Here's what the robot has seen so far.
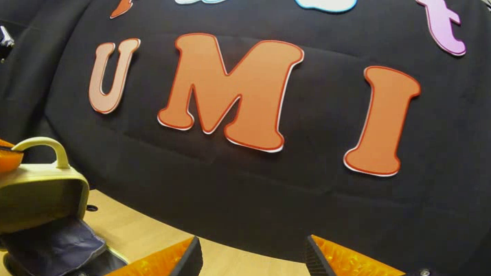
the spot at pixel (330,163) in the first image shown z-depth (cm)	49.7
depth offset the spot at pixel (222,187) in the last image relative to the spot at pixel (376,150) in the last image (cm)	11.8
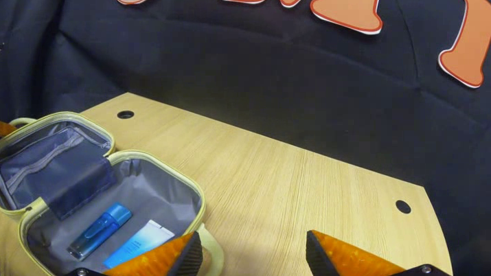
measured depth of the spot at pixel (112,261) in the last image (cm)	21.8
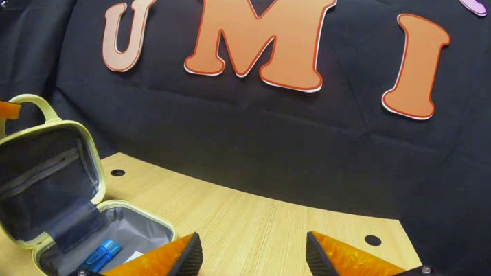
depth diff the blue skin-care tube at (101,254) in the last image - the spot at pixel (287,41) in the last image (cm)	-17.2
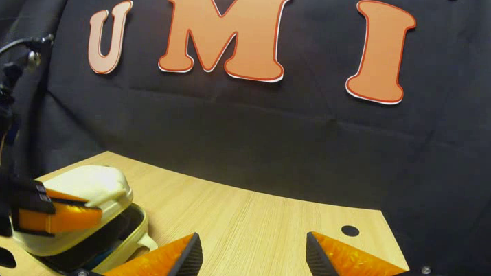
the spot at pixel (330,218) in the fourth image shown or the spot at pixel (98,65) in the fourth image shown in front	spot at pixel (330,218) in the fourth image shown
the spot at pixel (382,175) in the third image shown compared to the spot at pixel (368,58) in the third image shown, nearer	spot at pixel (368,58) in the third image shown
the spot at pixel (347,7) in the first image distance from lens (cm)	46.2
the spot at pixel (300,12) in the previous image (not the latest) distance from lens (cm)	43.6
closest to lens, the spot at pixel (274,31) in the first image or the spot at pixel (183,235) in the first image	spot at pixel (274,31) in the first image
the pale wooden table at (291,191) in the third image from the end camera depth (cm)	45.8
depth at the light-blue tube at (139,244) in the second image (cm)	26.4
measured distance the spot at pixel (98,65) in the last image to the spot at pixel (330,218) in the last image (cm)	99.1
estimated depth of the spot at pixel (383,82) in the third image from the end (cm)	40.1
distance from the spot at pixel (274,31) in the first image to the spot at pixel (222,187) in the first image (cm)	49.3
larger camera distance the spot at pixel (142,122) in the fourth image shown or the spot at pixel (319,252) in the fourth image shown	spot at pixel (142,122) in the fourth image shown
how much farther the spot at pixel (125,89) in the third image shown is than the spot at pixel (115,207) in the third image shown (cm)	24.8
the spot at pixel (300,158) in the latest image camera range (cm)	59.0
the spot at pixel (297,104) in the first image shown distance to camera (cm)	50.6
